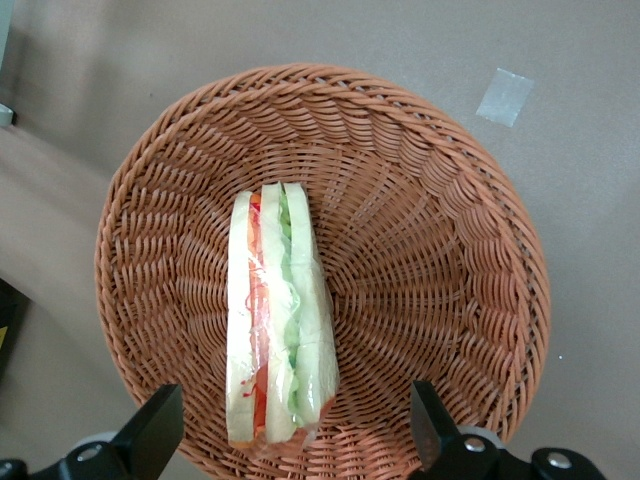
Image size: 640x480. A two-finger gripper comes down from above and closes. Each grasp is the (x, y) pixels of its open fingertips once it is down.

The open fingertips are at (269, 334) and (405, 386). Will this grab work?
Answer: No

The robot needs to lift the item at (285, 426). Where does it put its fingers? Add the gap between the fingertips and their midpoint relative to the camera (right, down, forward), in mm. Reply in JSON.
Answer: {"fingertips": [[213, 338], [343, 412]], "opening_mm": 77, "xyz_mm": [-24, 67, 200]}

